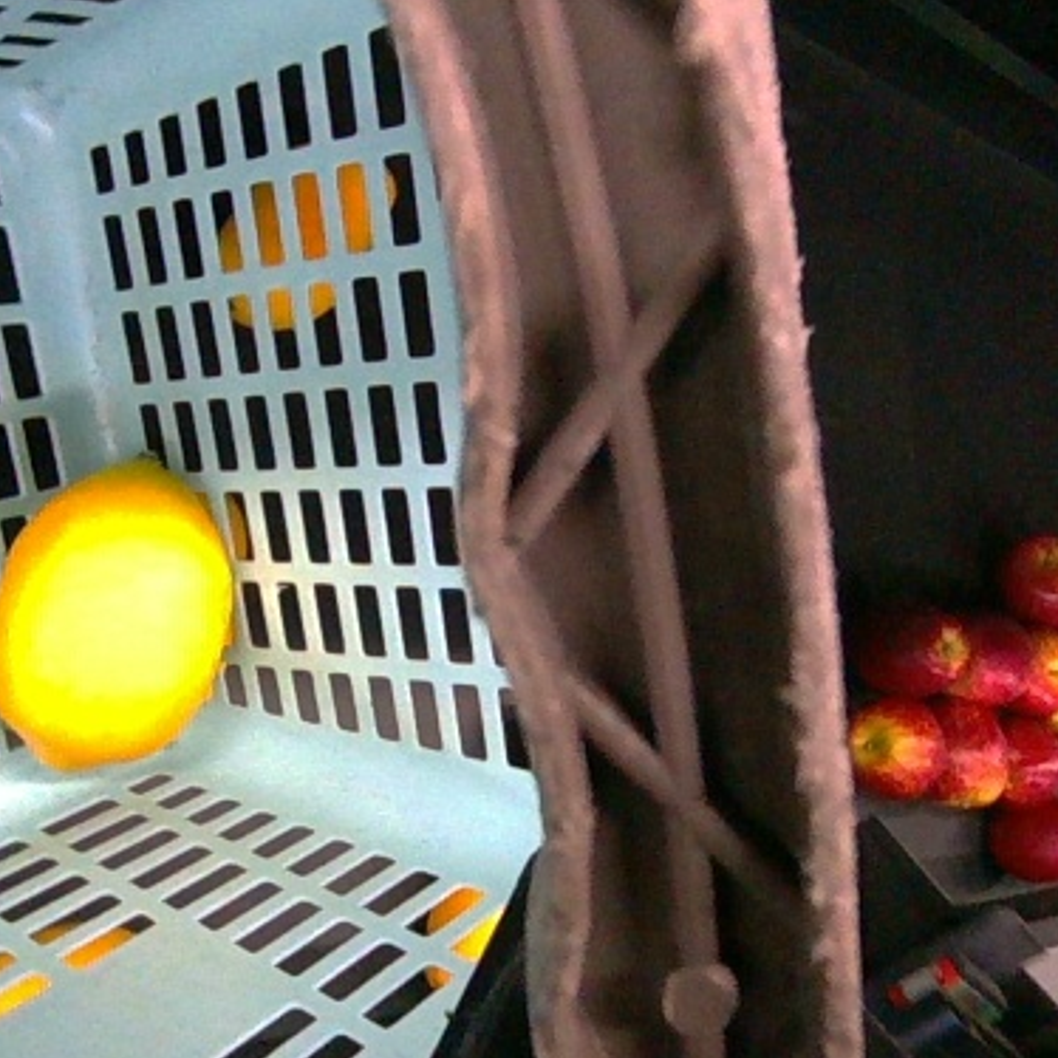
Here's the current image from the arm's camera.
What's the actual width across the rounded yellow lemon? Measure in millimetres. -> 63 millimetres
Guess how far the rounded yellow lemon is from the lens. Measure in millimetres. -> 283 millimetres
